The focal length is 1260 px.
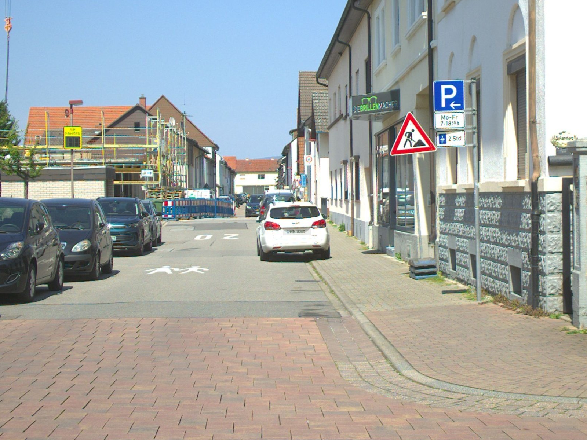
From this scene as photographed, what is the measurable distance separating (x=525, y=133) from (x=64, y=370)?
7.55 meters

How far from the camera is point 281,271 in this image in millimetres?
27989

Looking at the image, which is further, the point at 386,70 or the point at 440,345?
the point at 386,70

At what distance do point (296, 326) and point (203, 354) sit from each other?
324 centimetres

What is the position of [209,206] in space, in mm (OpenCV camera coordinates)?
(-4480, -700, 67269)

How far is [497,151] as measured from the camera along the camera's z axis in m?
17.9

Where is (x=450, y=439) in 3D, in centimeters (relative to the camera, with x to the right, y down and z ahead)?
(98, 136, 785)

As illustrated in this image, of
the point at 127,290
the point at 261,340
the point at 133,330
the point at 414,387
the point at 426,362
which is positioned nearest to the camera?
the point at 414,387

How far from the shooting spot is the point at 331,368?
11541mm

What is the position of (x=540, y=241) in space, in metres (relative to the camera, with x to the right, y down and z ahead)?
(2.94, 0.25, 14.94)

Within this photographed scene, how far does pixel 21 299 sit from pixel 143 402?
36.7 ft

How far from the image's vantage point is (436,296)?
19.0m

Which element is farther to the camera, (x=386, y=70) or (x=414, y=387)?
(x=386, y=70)

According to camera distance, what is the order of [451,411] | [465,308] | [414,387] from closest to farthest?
[451,411] → [414,387] → [465,308]

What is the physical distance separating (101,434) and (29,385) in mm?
2575

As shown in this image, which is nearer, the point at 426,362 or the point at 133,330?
the point at 426,362

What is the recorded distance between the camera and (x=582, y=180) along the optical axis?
46.3 ft

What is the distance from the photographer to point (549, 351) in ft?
38.0

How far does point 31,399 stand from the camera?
383 inches

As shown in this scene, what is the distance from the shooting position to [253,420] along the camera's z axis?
8627 millimetres

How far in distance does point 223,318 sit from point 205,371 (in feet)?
17.7

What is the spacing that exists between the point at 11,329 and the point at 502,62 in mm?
7488

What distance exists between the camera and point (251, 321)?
1628cm
